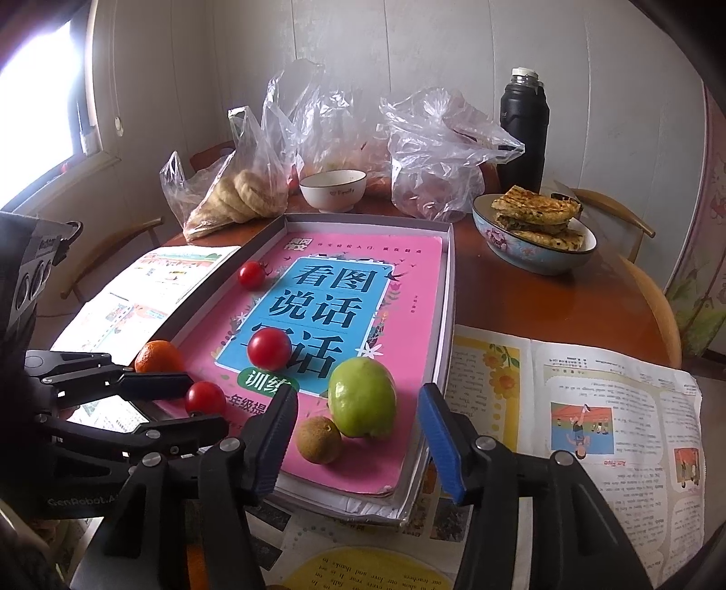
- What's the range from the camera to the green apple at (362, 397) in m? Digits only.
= 0.134
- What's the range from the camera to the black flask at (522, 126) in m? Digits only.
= 0.356
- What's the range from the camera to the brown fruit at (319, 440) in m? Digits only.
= 0.130
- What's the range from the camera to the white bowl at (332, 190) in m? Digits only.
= 0.390
